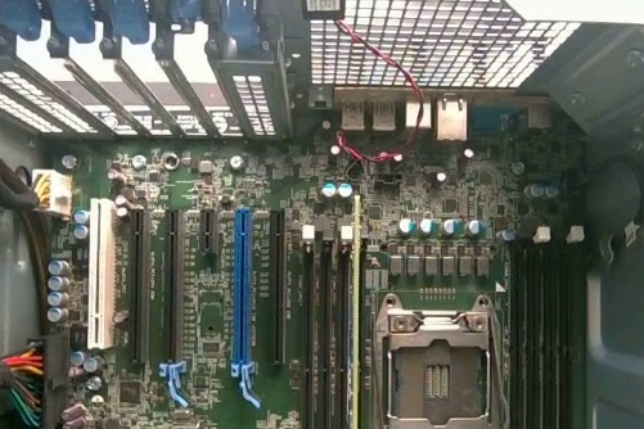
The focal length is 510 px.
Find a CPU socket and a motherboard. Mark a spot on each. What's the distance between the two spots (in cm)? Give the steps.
CPU socket: pixel (435, 406), depth ≈ 30.2 cm
Motherboard: pixel (271, 306), depth ≈ 30.2 cm
Difference across the image ≈ 11.4 cm
Depth difference = 30.2 − 30.2 = 0.0 cm
Distance = √(difference across the image² + depth difference²) = √(11.4² + 0.0²) = 11.4 cm
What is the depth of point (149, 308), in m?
0.30
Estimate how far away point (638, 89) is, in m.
0.21
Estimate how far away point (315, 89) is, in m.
0.28
